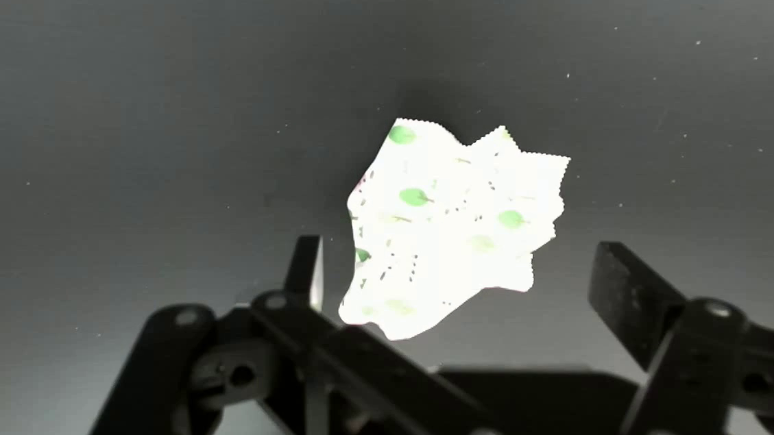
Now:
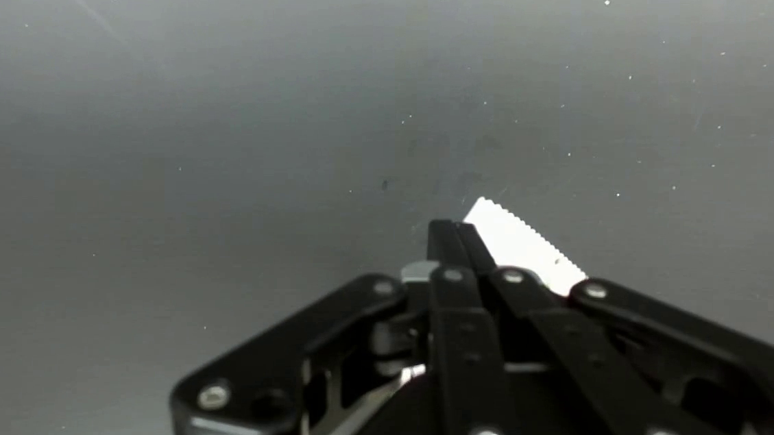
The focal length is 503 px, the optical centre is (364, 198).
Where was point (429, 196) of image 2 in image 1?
[320, 212]
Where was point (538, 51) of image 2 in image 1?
[440, 44]
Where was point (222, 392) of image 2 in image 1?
on the gripper
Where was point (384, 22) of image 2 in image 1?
[234, 10]
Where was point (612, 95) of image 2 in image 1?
[540, 97]
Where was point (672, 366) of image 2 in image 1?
on the gripper
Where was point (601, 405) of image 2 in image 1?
on the gripper
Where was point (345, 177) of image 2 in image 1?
[218, 192]
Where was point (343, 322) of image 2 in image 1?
on the gripper
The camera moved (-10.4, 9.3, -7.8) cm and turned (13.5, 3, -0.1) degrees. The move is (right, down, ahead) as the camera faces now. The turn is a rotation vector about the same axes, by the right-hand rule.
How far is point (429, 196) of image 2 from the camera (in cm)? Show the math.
In image 1: (320, 212)
Lens distortion: small
With the camera's turn undone = (320, 212) rotated by (-13.5, -3, 0.1) degrees = (291, 334)
Disparity in x = 291 − 429 = -138 px
Pixels from centre = 291 − 364 = -73 px
Depth = (focal length × move right − pixels from centre × move ahead) / disparity = (503 × (-10.4) − (-73) × (-7.8)) / (-138) = (-5231.2 − 569.4) / (-138) = -5800.6 / (-138) = 42.0 cm
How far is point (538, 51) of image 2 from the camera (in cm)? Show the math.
In image 1: (440, 44)
Lens distortion: small
With the camera's turn undone = (440, 44) rotated by (-13.5, -3, 0.1) degrees = (411, 168)
Disparity in x = 411 − 538 = -127 px
Pixels from centre = 411 − 364 = 47 px
Depth = (focal length × move right − pixels from centre × move ahead) / disparity = (503 × (-10.4) − 47 × (-7.8)) / (-127) = (-5231.2 − (-366.6)) / (-127) = -4864.6 / (-127) = 38.3 cm
